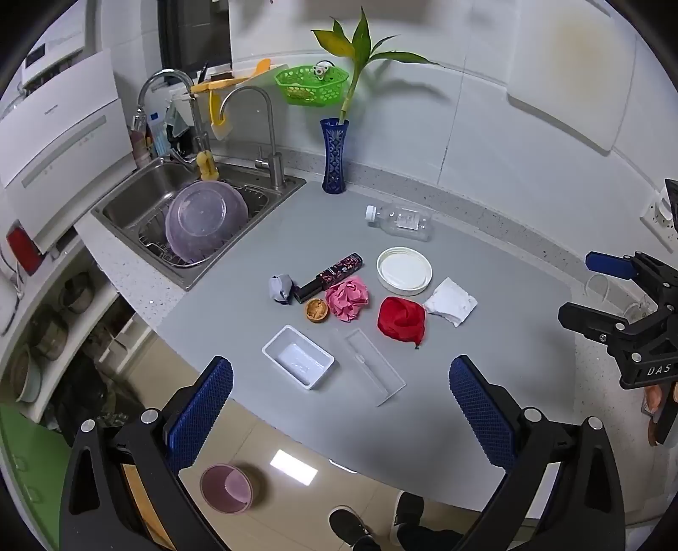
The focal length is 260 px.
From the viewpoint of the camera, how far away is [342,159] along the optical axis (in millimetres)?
583

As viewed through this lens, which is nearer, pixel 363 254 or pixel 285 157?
pixel 363 254

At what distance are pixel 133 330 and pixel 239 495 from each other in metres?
0.964

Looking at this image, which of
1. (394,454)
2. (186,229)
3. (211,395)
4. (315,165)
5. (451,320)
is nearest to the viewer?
(211,395)

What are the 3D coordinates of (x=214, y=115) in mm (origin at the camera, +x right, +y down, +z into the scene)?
(-273, -369, 419)

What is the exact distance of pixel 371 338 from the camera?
1.202 feet

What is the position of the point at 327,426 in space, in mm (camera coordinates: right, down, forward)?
(-18, 170, 289)

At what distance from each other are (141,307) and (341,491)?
3.216 ft

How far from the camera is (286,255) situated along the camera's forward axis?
18.09 inches

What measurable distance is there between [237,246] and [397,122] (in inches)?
16.28

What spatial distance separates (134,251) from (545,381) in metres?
0.870

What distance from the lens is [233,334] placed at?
360 mm

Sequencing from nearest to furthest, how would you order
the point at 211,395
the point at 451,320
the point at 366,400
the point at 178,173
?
the point at 211,395 → the point at 366,400 → the point at 451,320 → the point at 178,173

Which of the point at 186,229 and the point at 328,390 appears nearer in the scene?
the point at 328,390

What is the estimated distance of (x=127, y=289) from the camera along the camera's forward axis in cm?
39.8

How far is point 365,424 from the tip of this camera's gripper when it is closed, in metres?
0.212

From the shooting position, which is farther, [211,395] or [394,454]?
[394,454]

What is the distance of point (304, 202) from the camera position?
56.3 centimetres

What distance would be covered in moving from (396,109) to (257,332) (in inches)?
19.62

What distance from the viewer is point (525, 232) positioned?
0.468 metres

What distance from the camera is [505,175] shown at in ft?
1.379

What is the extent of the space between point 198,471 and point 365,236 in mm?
1188

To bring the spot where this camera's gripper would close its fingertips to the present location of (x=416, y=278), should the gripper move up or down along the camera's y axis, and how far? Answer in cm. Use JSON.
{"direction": "up", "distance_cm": 5.1}

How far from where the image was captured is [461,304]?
0.380 metres

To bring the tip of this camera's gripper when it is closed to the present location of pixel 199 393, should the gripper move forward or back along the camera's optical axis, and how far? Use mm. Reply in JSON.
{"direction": "back", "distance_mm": 55}

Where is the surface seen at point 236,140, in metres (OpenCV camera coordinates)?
(-0.331, -0.461, 0.676)

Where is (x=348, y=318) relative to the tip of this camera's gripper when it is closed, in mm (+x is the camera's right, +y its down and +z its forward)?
(9, 10, 246)
